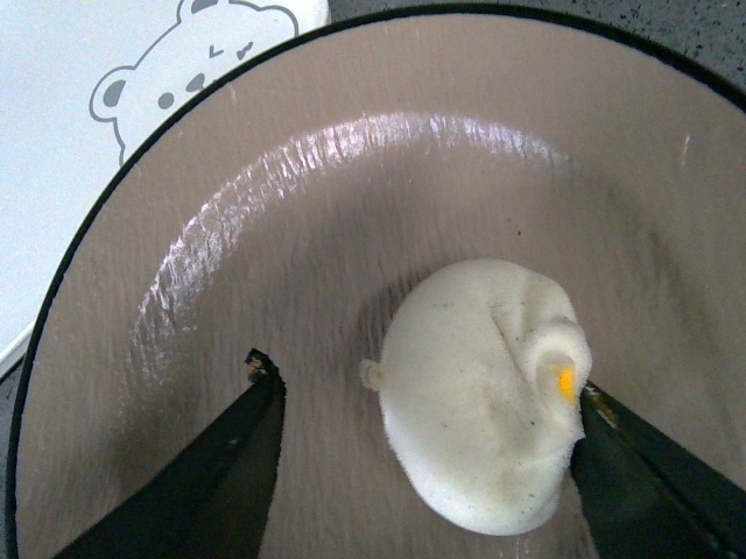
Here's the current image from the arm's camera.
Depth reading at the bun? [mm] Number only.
88

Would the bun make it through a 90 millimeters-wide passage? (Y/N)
Y

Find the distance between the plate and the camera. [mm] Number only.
151

